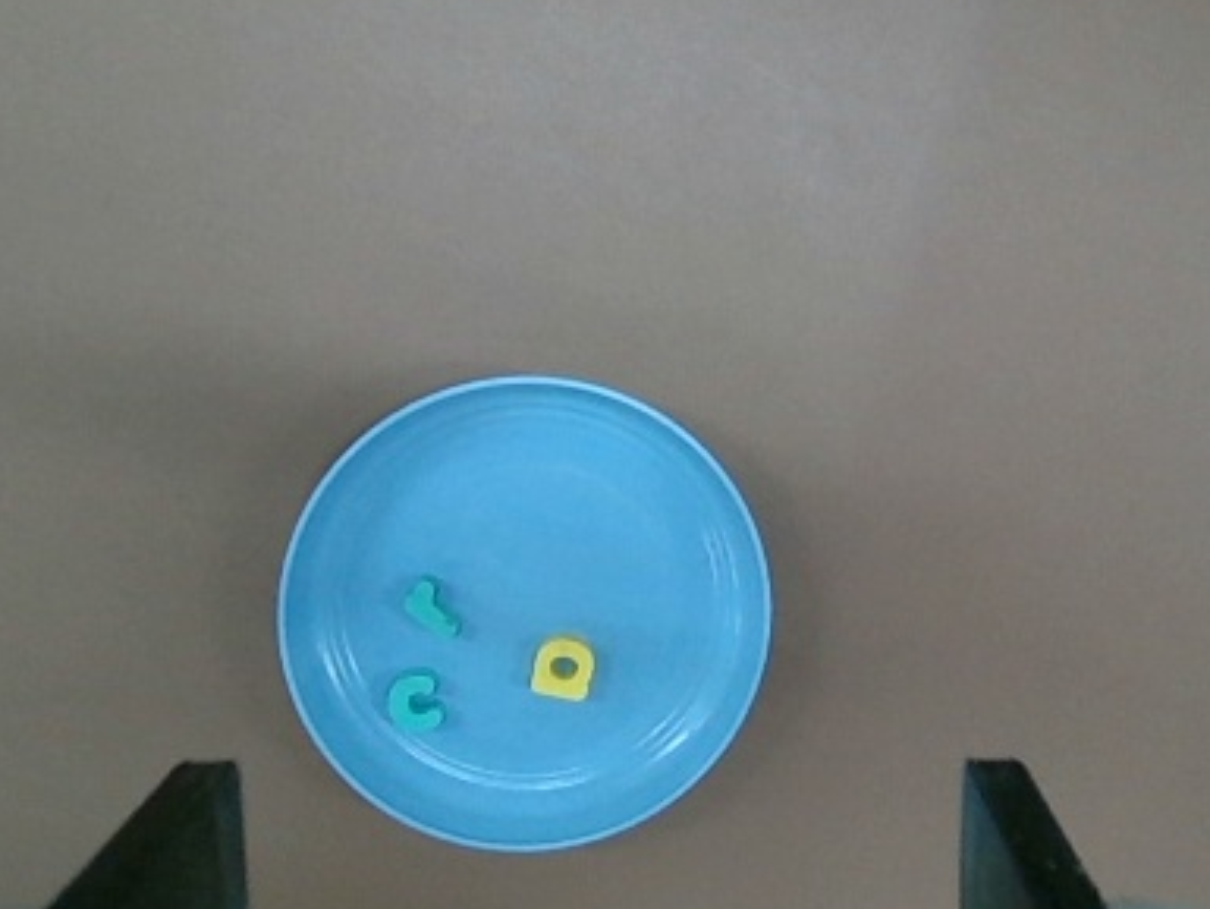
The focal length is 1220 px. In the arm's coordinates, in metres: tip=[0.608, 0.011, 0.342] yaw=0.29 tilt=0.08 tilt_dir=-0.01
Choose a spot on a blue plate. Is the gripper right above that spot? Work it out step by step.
Blue plate: at (517, 523)
Spot straight below the gripper: (592, 391)
Offset right in the image ≈ -0.034 m
Offset up in the image ≈ -0.057 m
Image right, in the arm's axes = (cos(yaw), sin(yaw)) = (cos(0.29), sin(0.29)) = (0.958, 0.286)
Image up, in the arm's axes = (-sin(yaw), cos(yaw)) = (-0.286, 0.958)
Move = offset right × image right + offset up × image up = -0.034 × (0.958, 0.286) + (-0.057) × (-0.286, 0.958) = (-0.016, -0.064) m
New position = tip + move = (0.608, 0.011) + (-0.016, -0.064) = (0.592, -0.053) m
Distance to move = √((-0.016)² + (-0.064)²) = 0.066 m
Lined up (within 0.02 m)? 0.066 ≥ 0.02, so no
